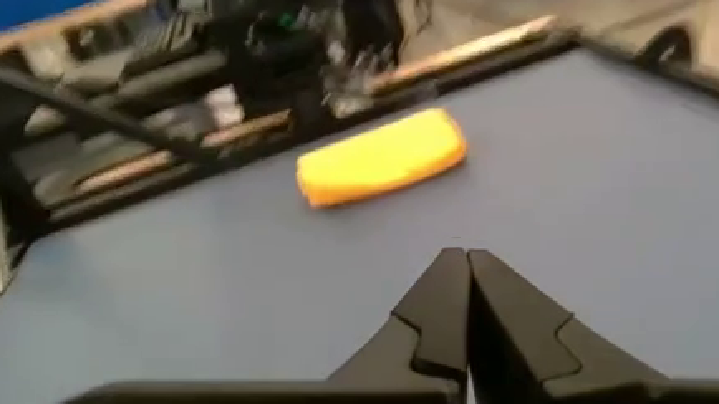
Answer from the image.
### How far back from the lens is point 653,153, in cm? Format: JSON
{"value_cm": 47.1}

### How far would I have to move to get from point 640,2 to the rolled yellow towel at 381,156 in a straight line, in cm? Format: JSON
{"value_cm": 339.0}

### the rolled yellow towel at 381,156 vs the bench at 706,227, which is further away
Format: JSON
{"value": "rolled yellow towel"}

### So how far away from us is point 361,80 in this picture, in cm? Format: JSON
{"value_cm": 69.8}

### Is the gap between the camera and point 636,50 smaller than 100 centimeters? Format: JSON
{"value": true}

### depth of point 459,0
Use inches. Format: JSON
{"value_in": 173.6}

